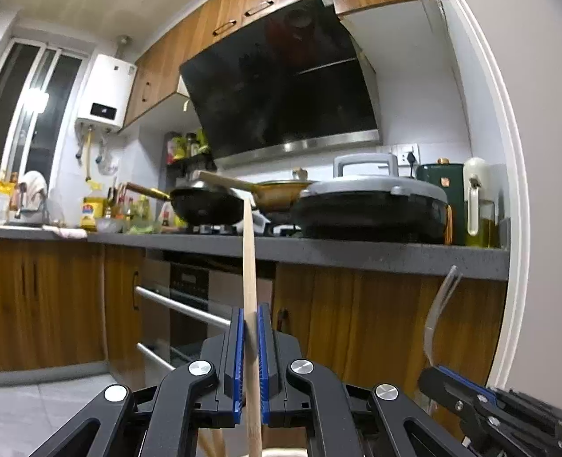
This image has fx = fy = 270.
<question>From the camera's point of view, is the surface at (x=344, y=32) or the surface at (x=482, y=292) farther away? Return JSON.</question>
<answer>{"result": "surface at (x=344, y=32)"}</answer>
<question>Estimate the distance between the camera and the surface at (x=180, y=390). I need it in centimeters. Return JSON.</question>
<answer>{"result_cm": 6.0}</answer>
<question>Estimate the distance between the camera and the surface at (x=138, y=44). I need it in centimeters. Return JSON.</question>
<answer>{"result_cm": 164.1}</answer>
